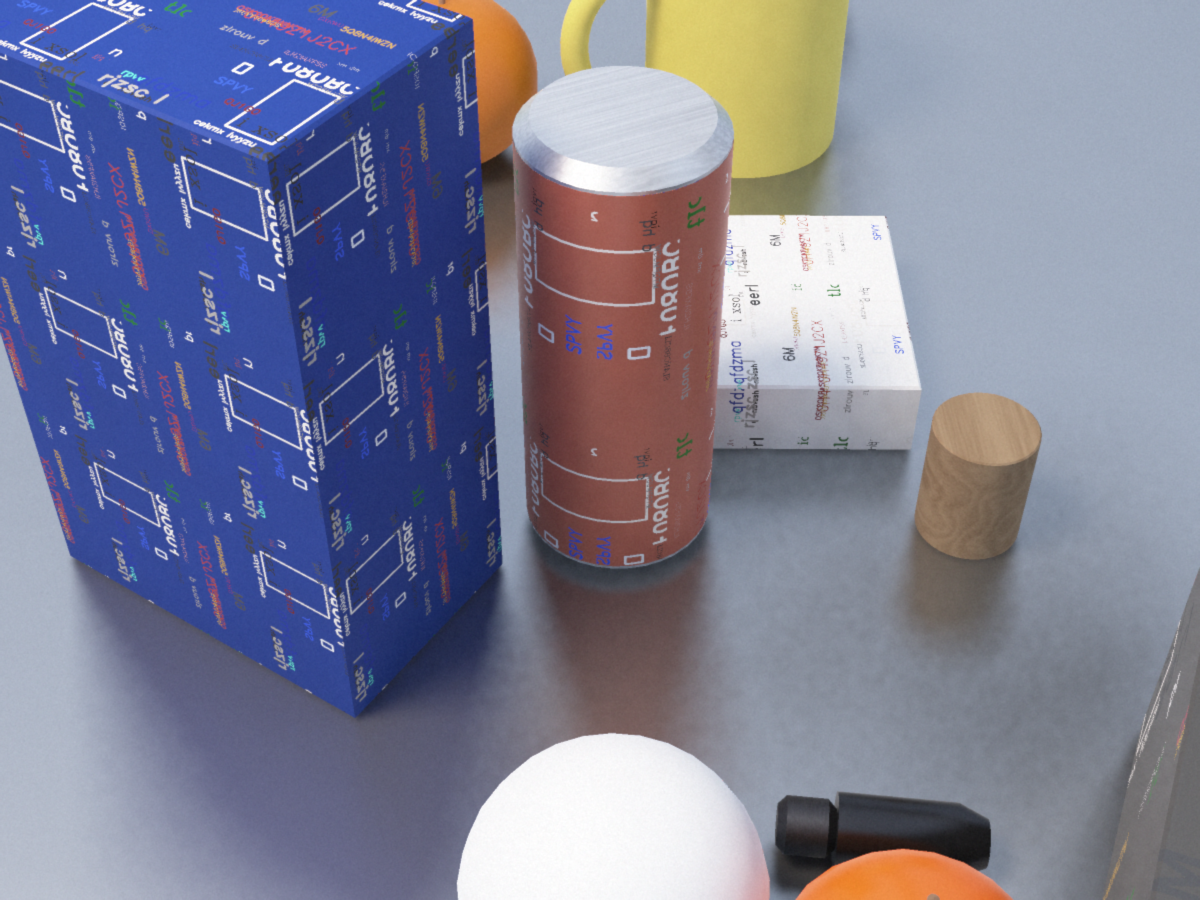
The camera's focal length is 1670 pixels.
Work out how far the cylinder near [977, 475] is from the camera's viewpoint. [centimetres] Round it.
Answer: Looks like 45 cm.
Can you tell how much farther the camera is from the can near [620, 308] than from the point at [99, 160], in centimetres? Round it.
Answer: About 6 cm further away.
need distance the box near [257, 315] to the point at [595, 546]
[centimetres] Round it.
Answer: About 14 cm apart.
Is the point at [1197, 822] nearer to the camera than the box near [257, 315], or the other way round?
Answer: The nearer one is the point at [1197, 822].
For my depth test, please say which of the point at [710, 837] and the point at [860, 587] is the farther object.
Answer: The point at [860, 587] is further.
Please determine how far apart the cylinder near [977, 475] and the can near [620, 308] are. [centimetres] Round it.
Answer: About 12 cm, straight-line.
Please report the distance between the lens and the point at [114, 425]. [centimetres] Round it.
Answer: Somewhere near 41 cm.
